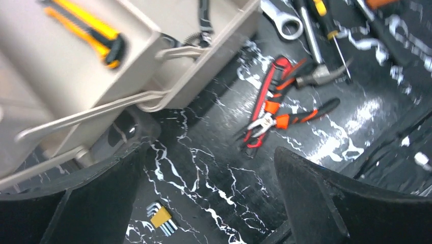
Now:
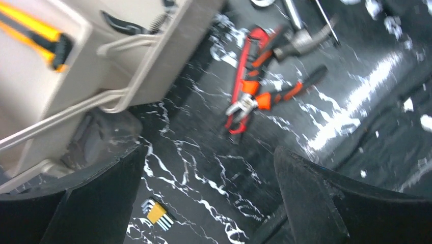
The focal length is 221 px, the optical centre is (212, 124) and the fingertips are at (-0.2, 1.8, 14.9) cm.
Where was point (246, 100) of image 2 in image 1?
[267, 118]
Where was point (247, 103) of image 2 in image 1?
[267, 121]
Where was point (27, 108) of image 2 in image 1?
[68, 96]
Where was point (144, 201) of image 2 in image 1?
[151, 204]
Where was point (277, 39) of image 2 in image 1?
[300, 69]
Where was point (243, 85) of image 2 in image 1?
[266, 104]
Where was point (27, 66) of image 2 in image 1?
[78, 58]
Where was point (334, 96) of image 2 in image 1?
[343, 125]
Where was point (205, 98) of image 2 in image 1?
[226, 112]
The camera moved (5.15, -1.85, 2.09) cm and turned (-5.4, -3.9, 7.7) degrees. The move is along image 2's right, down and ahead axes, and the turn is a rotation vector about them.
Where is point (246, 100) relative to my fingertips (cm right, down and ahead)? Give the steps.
Same point in image 1: (267, 118)
Lens distortion: small
Without the rotation = (267, 118) rotated by (5.4, 3.9, -7.7) degrees = (281, 88)
Parallax in x = 281 − 246 = 35 px
Pixels from centre = 281 − 212 = 69 px
Depth = (focal length × move right − pixels from centre × move ahead) / parallax = (221 × 5.15 − 69 × 2.09) / 35 = (1138.15 − 144.21) / 35 = 993.94 / 35 = 28.4 cm
Right of the camera = (x − centre x) × depth / focal length = (246 − 212) × 28.4 / 221 = 4.4 cm
Down from the camera = (y − centre y) × depth / focal length = (100 − 124) × 28.4 / 221 = -3.1 cm
From the fingertips = (right, down, depth) − fingertips = (4.4, -3.1, 28.4) − (-0.2, 1.8, 14.9) = (4.6, -4.9, 13.5) cm
If I closed now, would that point be between the fingertips? no
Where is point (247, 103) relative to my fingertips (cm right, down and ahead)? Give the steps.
Same point in image 1: (267, 121)
Lens distortion: small
Without the rotation = (267, 121) rotated by (5.4, 3.9, -7.7) degrees = (281, 91)
Parallax in x = 281 − 247 = 34 px
Pixels from centre = 281 − 212 = 69 px
Depth = (focal length × move right − pixels from centre × move ahead) / parallax = (221 × 5.15 − 69 × 2.09) / 34 = (1138.15 − 144.21) / 34 = 993.94 / 34 = 29.2 cm
Right of the camera = (x − centre x) × depth / focal length = (247 − 212) × 29.2 / 221 = 4.6 cm
Down from the camera = (y − centre y) × depth / focal length = (103 − 124) × 29.2 / 221 = -2.8 cm
From the fingertips = (right, down, depth) − fingertips = (4.6, -2.8, 29.2) − (-0.2, 1.8, 14.9) = (4.8, -4.6, 14.3) cm
If I closed now, would that point be between the fingertips? no
